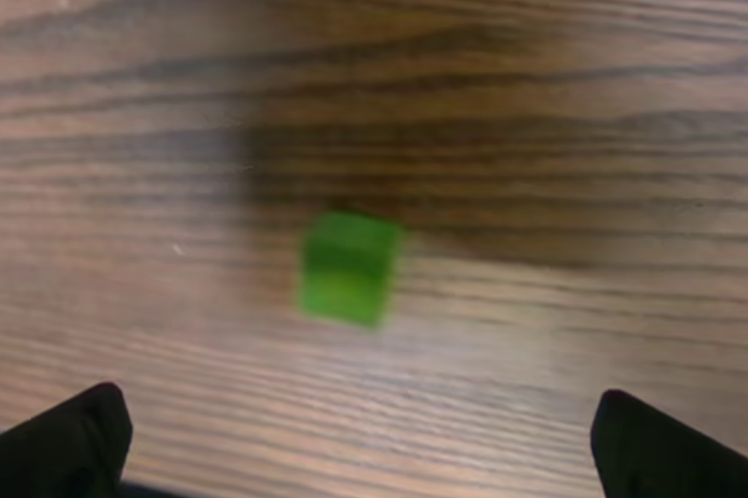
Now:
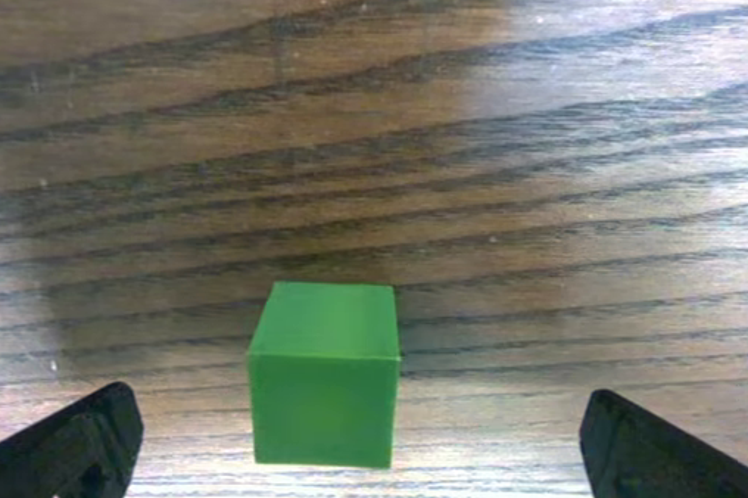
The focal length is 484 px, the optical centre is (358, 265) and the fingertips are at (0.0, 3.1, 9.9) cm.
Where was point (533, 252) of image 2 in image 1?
[498, 214]
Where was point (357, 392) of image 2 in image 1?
[361, 270]
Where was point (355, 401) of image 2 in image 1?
[360, 275]
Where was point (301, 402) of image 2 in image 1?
[329, 274]
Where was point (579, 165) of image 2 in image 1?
[534, 156]
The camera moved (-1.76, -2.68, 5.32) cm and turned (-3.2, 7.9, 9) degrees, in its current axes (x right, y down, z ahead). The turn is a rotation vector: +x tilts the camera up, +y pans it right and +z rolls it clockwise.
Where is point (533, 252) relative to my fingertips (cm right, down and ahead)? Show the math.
Same point in image 1: (498, 214)
Lens distortion: small
Without the rotation = (498, 214) rotated by (3.2, -7.9, -9) degrees = (418, 173)
Shift in x = 418 − 533 = -115 px
Pixels from centre = 418 − 358 = 60 px
Depth = (focal length × move right − pixels from centre × move ahead) ÷ shift = (484 × (-1.76) − 60 × 5.32) ÷ (-115) = (-851.84 − 319.2) ÷ (-115) = -1171.04 ÷ (-115) = 10.2 cm
Right of the camera = (x − centre x) × depth ÷ focal length = (533 − 358) × 10.2 ÷ 484 = 3.7 cm
Down from the camera = (y − centre y) × depth ÷ focal length = (252 − 265) × 10.2 ÷ 484 = -0.3 cm
From the fingertips = (right, down, depth) − fingertips = (3.7, -0.3, 10.2) − (0.0, 3.1, 9.9) = (3.7, -3.4, 0.3) cm
Would closing now pinch that exact spot? no
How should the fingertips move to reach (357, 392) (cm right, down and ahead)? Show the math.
Same point in image 1: (361, 270)
Lens distortion: small
Without the rotation = (361, 270) rotated by (3.2, -7.9, -9) degrees = (293, 248)
Shift in y = 248 − 392 = -144 px
Pixels from centre = 248 − 265 = -17 px
Depth = (focal length × move down − pixels from centre × move ahead) ÷ shift = (484 × (-2.68) − (-17) × 5.32) ÷ (-144) = (-1297.12 − (-90.44)) ÷ (-144) = -1206.68 ÷ (-144) = 8.4 cm
Right of the camera = (x − centre x) × depth ÷ focal length = (357 − 358) × 8.4 ÷ 484 = 0.0 cm
Down from the camera = (y − centre y) × depth ÷ focal length = (392 − 265) × 8.4 ÷ 484 = 2.2 cm
From the fingertips = (right, down, depth) − fingertips = (0.0, 2.2, 8.4) − (0.0, 3.1, 9.9) = (0.0, -0.9, -1.5) cm
Would closing now pinch that exact spot? maybe
